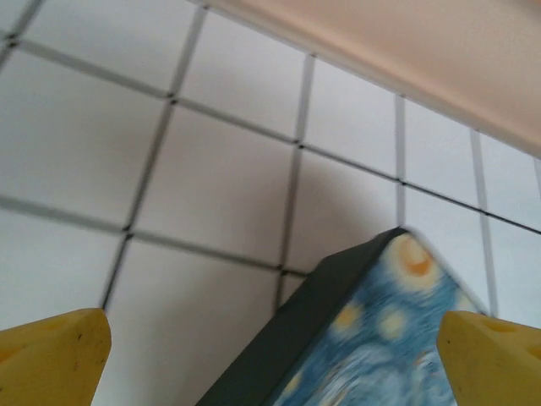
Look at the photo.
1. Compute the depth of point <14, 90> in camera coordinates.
About 19.7cm
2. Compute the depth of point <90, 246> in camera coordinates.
About 18.5cm
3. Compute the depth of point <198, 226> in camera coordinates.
About 21.2cm
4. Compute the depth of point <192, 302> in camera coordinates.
About 19.6cm
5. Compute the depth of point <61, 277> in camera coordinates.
About 17.6cm
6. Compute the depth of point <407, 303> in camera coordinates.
About 15.9cm
